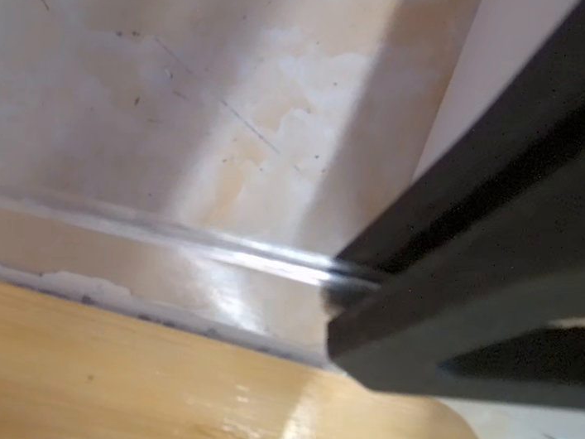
**Question:** I'd like the distance from the camera to point <430, 373>. (in m)
**Answer:** roughly 0.089 metres

**Question:** Can you estimate how far point <344, 35> is from point <358, 373> (m)?
**Answer:** roughly 0.158 metres

**Question:** What depth would a depth sensor at the camera report for point <344, 35> (m)?
**Answer:** roughly 0.229 metres

**Question:** Is point <267, 152> less than 0.3 metres away from where the picture was taken? Yes or no?
**Answer:** yes

